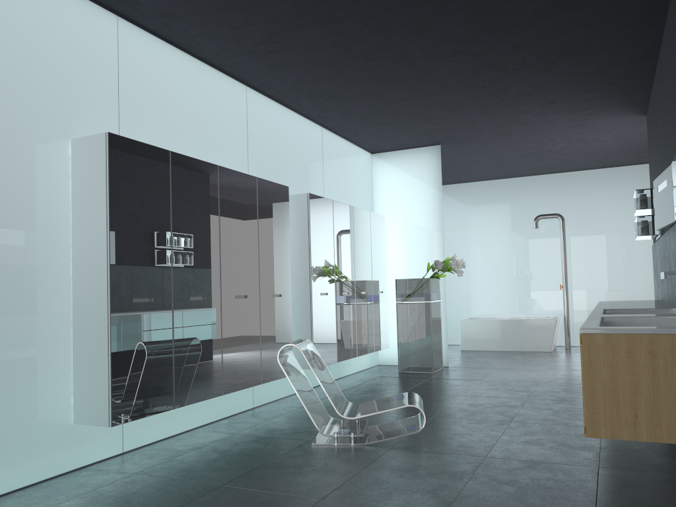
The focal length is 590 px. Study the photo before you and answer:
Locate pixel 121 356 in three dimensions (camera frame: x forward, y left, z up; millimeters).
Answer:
(4454, 1645, -684)

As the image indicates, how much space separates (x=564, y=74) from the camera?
22.6 ft

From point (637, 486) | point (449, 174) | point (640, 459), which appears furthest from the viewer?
point (449, 174)

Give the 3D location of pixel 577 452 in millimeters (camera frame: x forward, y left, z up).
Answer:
(4585, -1875, -1459)

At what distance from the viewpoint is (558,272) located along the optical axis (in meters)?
12.7

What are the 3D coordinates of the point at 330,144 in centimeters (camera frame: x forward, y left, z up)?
(896, 12, 186)

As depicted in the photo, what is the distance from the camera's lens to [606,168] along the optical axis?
1239cm

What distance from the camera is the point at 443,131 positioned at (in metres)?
9.22

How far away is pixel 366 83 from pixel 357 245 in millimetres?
2548

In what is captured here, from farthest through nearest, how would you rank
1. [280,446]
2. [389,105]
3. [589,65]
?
[389,105] → [589,65] → [280,446]

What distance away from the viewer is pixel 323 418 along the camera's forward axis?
538 centimetres

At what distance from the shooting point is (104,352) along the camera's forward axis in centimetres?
438

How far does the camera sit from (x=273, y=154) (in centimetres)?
741

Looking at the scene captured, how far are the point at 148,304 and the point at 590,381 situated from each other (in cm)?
333

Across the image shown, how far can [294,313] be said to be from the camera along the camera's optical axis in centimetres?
742

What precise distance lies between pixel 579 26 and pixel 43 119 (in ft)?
15.9

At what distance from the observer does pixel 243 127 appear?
22.4 feet

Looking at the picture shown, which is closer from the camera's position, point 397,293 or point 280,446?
point 280,446

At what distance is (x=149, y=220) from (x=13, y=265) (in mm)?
1066

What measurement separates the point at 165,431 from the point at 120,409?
3.58 ft

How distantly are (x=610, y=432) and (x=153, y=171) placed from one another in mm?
3833

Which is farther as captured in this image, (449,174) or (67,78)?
(449,174)

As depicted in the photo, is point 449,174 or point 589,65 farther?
point 449,174
